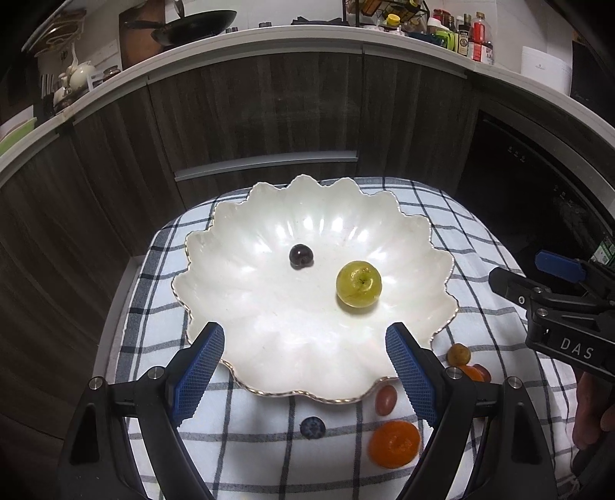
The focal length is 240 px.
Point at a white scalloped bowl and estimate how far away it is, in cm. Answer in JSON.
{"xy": [265, 308], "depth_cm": 25.6}
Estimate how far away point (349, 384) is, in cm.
16.8
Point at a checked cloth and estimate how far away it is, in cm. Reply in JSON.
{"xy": [268, 442], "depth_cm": 16.5}
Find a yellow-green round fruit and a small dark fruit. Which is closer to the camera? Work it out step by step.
Yellow-green round fruit: at (359, 284), depth ≈ 23.0 cm
Small dark fruit: at (301, 255), depth ≈ 28.0 cm
Compare the depths: 23.0 < 28.0
Closer to the camera: yellow-green round fruit
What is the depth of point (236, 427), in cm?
17.3
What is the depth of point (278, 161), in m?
0.66
